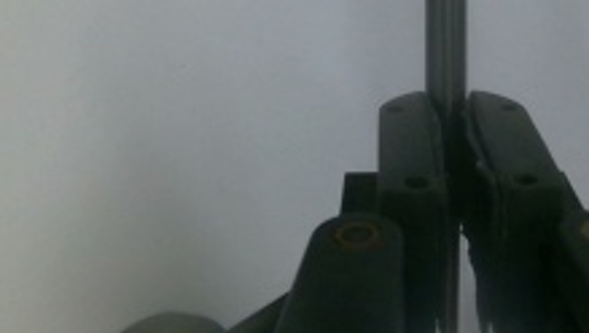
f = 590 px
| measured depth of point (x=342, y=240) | 2.8 in |
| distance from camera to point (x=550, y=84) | 6.1 in |
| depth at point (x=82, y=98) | 7.6 in |
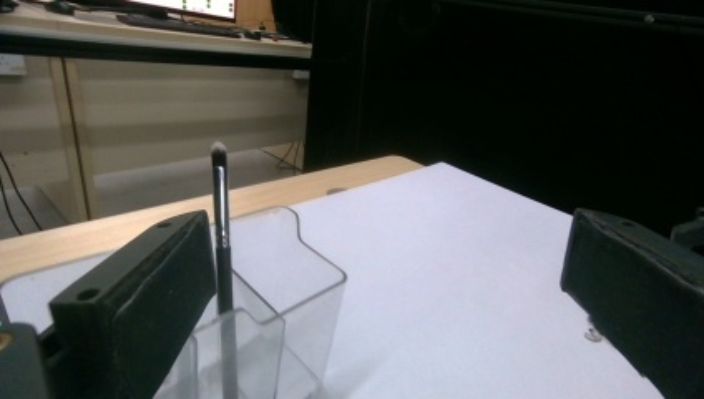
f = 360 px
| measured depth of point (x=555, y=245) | 18.3 in |
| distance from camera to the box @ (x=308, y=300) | 6.7 in |
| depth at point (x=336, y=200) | 18.3 in |
